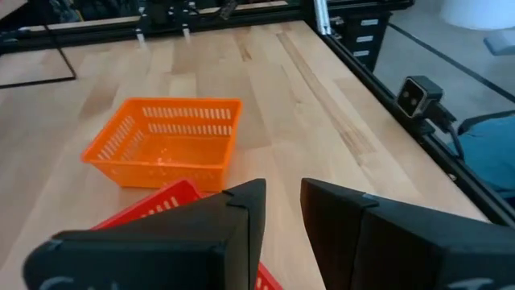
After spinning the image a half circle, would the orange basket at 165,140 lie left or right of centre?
right
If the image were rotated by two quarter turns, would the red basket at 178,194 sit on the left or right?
right
